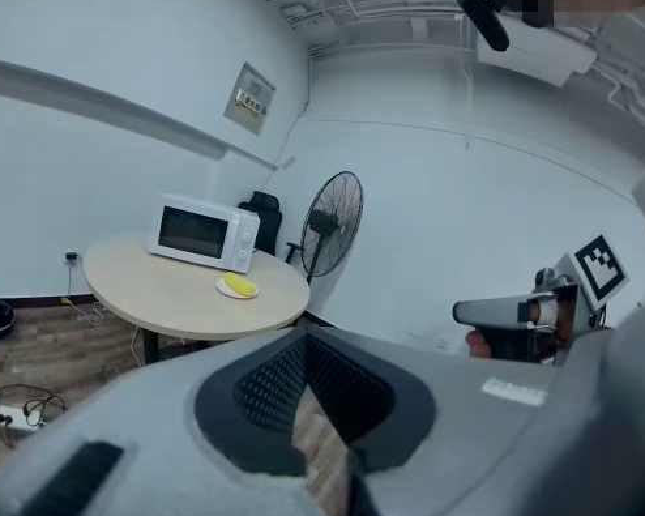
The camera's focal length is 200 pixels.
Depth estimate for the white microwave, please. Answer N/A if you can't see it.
Roughly 0.703 m.
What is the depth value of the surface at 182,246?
Roughly 0.688 m.
